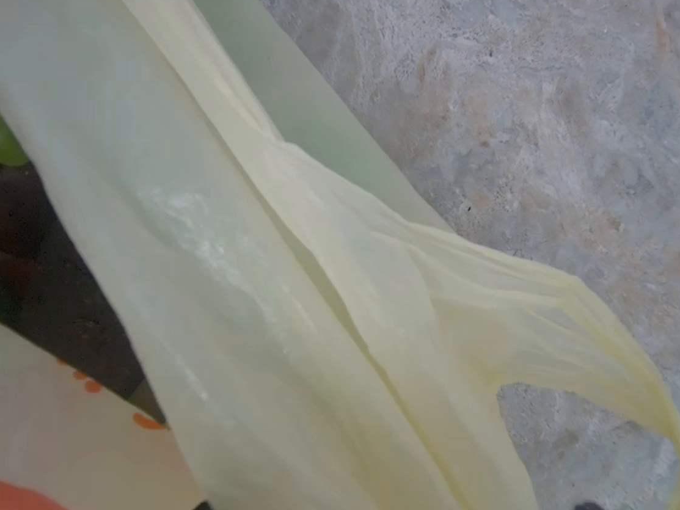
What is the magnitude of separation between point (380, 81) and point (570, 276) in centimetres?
14.9

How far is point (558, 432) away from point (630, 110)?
194 millimetres

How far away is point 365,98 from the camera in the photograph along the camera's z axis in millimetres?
230

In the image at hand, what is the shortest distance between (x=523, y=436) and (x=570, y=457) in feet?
0.10

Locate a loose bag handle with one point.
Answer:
(635, 368)

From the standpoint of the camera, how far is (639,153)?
0.24 meters

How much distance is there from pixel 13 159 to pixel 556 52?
27.0 cm

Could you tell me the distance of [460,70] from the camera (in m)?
0.24

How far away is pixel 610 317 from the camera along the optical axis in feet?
0.72

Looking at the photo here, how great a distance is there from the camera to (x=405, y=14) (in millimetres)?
239

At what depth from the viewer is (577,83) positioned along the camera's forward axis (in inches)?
9.61

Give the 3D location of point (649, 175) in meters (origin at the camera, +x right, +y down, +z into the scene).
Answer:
(0.198, -0.048, 0.239)

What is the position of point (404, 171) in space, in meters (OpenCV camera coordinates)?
(0.036, -0.042, 0.225)

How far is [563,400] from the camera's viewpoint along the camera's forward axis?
212mm

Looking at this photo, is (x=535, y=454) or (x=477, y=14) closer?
(x=535, y=454)

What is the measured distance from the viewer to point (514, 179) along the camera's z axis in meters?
0.23
